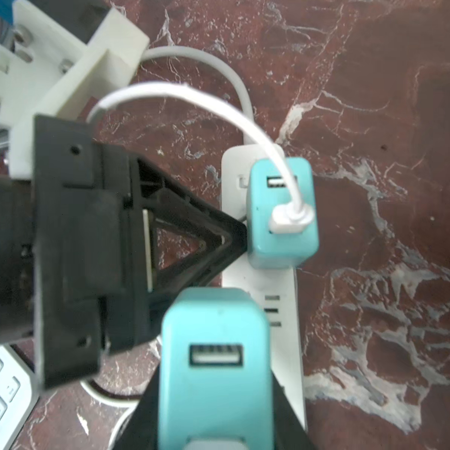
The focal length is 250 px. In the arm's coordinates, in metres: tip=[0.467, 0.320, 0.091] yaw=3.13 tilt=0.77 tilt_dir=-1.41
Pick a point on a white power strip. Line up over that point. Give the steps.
White power strip: at (270, 286)
Where the gripper would land: (212, 365)
Error right in the image ≈ 0.026 m
Error up in the image ≈ 0.029 m
Image right, in the arm's axes = (cos(yaw), sin(yaw)) = (cos(3.13), sin(3.13)) = (-1.000, 0.012)
Image up, in the arm's axes = (-sin(yaw), cos(yaw)) = (-0.012, -1.000)
Move = error right × image right + error up × image up = 0.026 × (-1.000, 0.012) + 0.029 × (-0.012, -1.000) = (-0.026, -0.029) m
Goal = tip + move = (0.467, 0.320) + (-0.026, -0.029) = (0.441, 0.291) m
Distance to move = √((-0.026)² + (-0.029)²) = 0.039 m
Lined up before the move (within 0.02 m)? 0.039 ≥ 0.02, so no
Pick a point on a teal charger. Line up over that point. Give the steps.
Teal charger: at (273, 250)
Where the gripper would land: (212, 365)
Error right in the image ≈ 0.025 m
Error up in the image ≈ 0.040 m
Image right, in the arm's axes = (cos(yaw), sin(yaw)) = (cos(3.13), sin(3.13)) = (-1.000, 0.012)
Image up, in the arm's axes = (-sin(yaw), cos(yaw)) = (-0.012, -1.000)
Move = error right × image right + error up × image up = 0.025 × (-1.000, 0.012) + 0.040 × (-0.012, -1.000) = (-0.025, -0.040) m
Goal = tip + move = (0.467, 0.320) + (-0.025, -0.040) = (0.442, 0.280) m
Distance to move = √((-0.025)² + (-0.040)²) = 0.047 m
Lined up before the move (within 0.02 m)? 0.047 ≥ 0.02, so no
